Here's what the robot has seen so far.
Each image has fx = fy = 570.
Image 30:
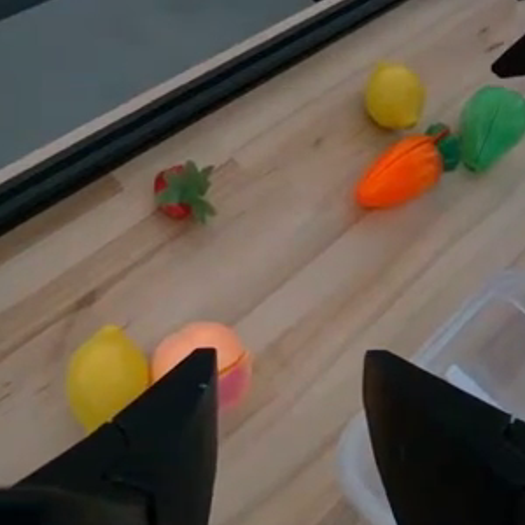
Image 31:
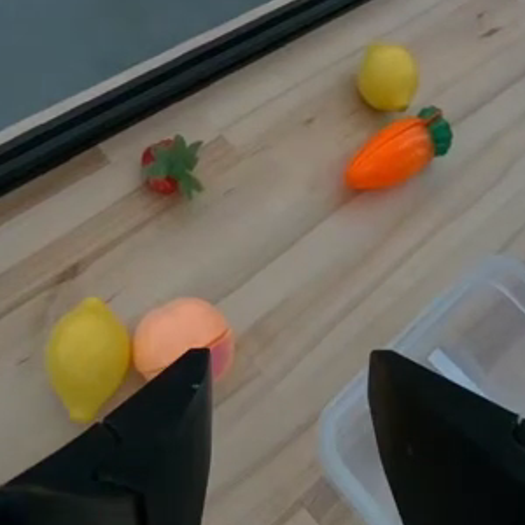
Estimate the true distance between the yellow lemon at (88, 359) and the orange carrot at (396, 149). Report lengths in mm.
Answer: 243
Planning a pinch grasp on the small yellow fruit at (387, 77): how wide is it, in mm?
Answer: 45
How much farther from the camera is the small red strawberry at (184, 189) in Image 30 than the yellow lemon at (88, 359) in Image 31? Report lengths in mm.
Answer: 73
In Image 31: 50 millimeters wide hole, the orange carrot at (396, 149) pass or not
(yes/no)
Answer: Yes.
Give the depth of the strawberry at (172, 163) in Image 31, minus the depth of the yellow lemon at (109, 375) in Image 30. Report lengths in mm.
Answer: 64
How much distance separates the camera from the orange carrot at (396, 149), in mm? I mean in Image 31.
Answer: 382
